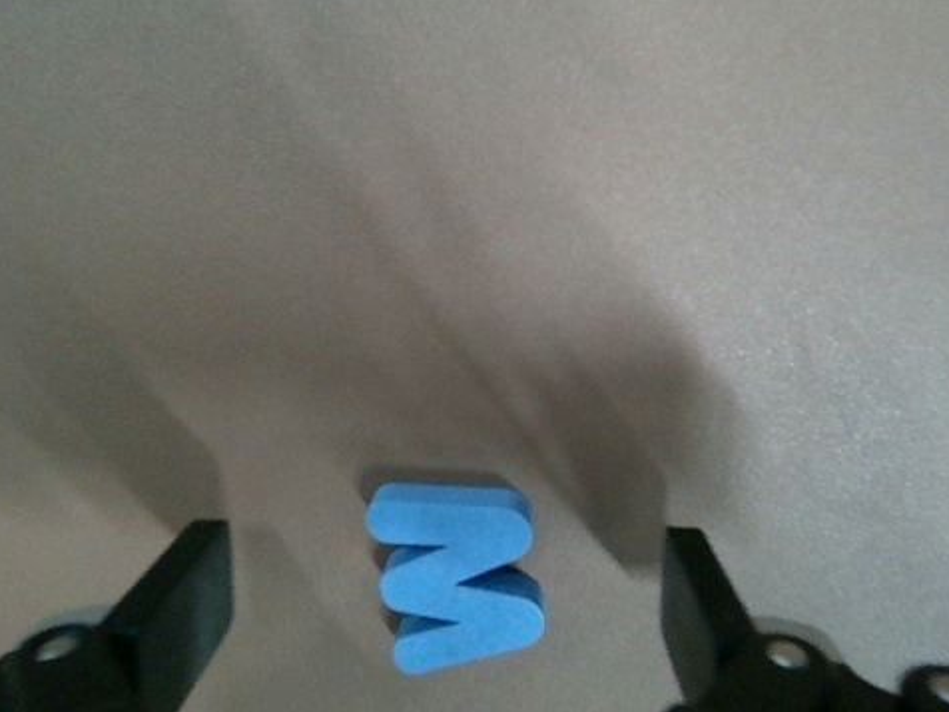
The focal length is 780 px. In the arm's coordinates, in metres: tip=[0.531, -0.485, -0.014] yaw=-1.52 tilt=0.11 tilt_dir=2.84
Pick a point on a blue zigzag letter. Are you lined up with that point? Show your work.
Blue zigzag letter: at (465, 607)
Going straight down, the gripper lands at: (448, 568)
Error right in the picture ≈ 0.005 m
Error up in the picture ≈ 0.000 m
Picture right, in the arm's axes = (cos(yaw), sin(yaw)) = (cos(-1.52), sin(-1.52)) = (0.051, -0.999)
Picture up, in the arm's axes = (-sin(yaw), cos(yaw)) = (0.999, 0.051)
Move = error right × picture right + error up × picture up = 0.005 × (0.051, -0.999) + 0.000 × (0.999, 0.051) = (0.000, -0.005) m
Target = tip + move = (0.531, -0.485) + (0.000, -0.005) = (0.531, -0.490) m
Distance to move = √(0.000² + (-0.005)²) = 0.005 m
Lined up (within 0.02 m)? 0.005 < 0.02, so yes
